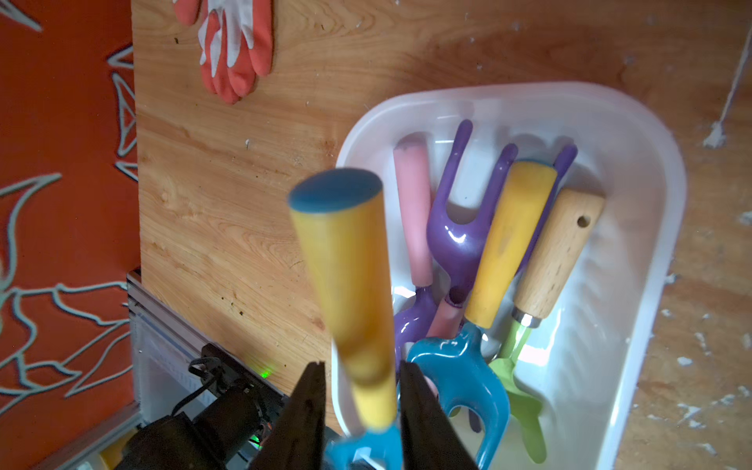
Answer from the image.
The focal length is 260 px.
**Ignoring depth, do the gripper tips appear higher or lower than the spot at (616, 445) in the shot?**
Higher

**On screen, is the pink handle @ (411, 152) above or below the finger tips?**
Above

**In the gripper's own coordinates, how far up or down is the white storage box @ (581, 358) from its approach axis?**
6.3 cm down

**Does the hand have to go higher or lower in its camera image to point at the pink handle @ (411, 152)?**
Up

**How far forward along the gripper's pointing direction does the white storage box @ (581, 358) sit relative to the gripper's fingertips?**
6.1 cm

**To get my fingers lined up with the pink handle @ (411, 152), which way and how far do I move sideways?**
2.9 cm to the right

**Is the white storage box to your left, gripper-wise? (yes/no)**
No

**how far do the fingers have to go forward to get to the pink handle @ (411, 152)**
12.9 cm

